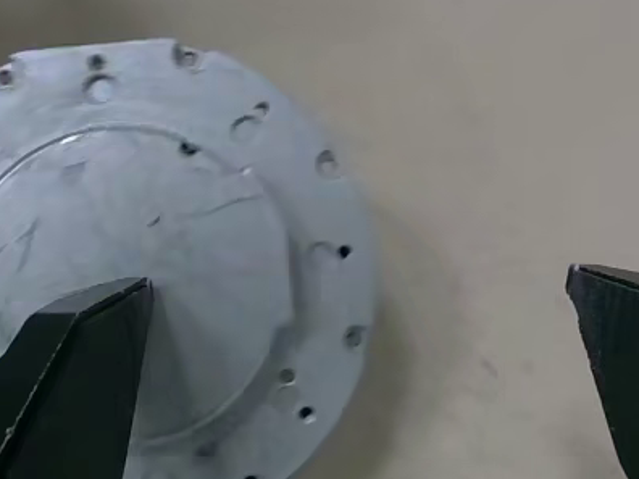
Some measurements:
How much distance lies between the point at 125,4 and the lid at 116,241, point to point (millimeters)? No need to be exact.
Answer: 102 mm
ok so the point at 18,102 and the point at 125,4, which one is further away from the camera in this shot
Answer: the point at 125,4
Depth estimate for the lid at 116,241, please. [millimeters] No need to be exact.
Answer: 102 mm
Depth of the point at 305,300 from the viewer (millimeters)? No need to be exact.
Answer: 110 mm
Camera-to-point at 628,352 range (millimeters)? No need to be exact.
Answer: 87 mm
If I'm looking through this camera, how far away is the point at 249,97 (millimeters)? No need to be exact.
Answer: 104 mm
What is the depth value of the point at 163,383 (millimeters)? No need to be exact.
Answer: 102 mm
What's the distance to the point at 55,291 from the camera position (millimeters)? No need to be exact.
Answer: 102 mm
